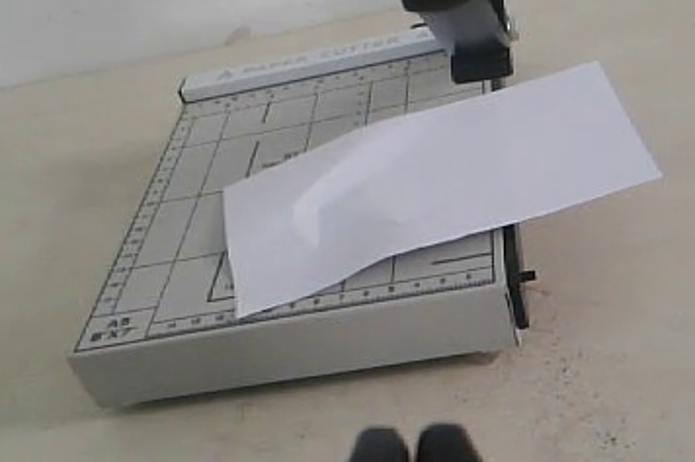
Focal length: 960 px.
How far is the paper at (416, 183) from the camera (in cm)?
40.2
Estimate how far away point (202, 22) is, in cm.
69.5
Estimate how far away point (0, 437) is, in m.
0.417
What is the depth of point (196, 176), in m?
0.477
